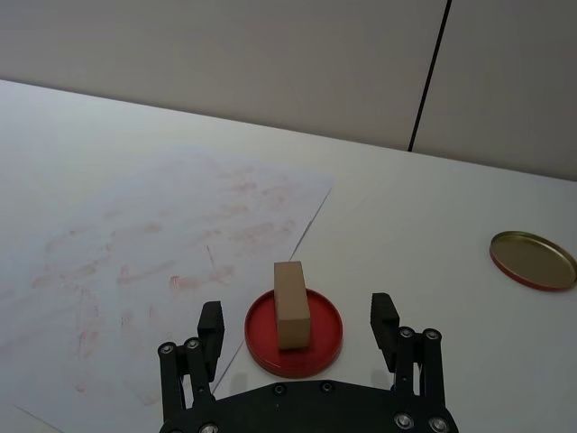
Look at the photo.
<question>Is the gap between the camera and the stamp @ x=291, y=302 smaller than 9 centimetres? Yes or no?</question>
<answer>No</answer>
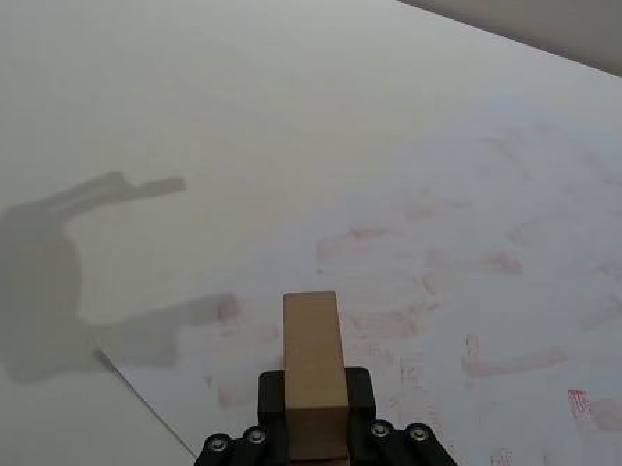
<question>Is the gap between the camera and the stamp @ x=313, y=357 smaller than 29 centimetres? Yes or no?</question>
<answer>Yes</answer>
